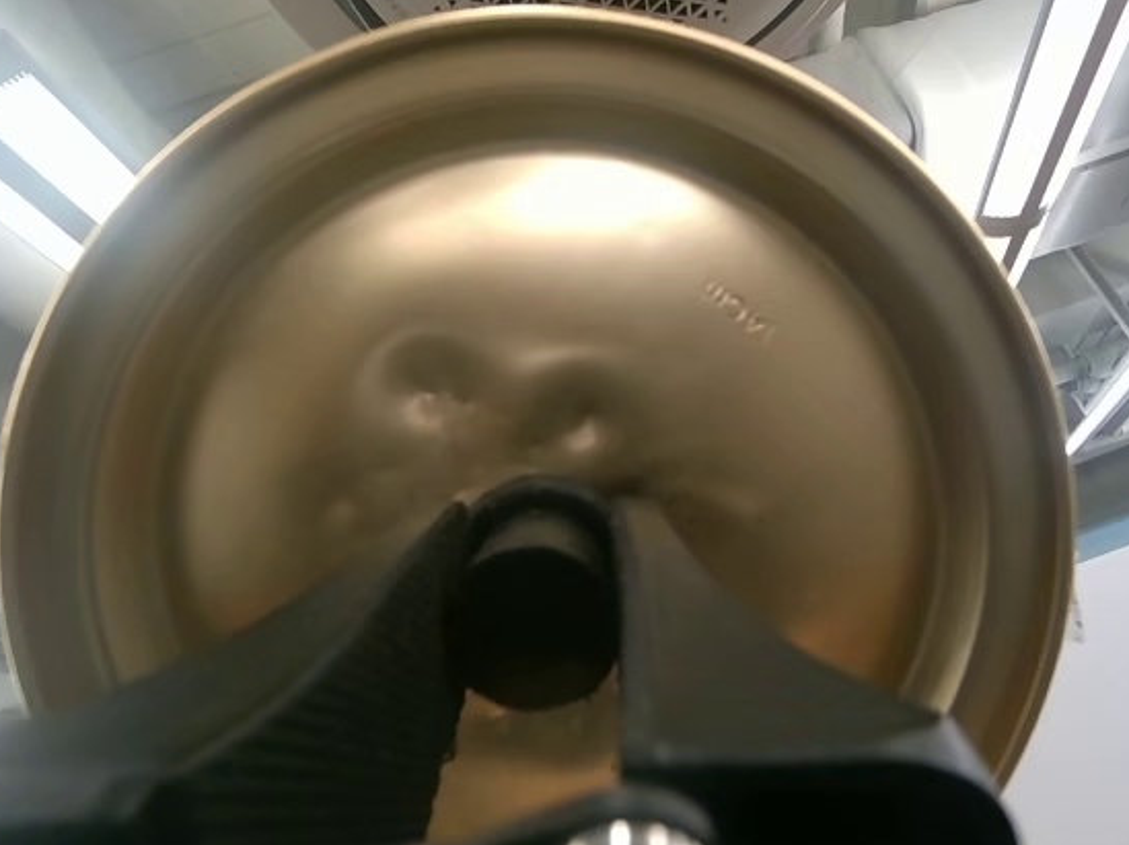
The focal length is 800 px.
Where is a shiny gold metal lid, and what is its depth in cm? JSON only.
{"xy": [484, 249], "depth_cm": 13.9}
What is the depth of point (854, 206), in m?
0.133
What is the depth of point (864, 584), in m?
0.144
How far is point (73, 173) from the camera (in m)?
0.935
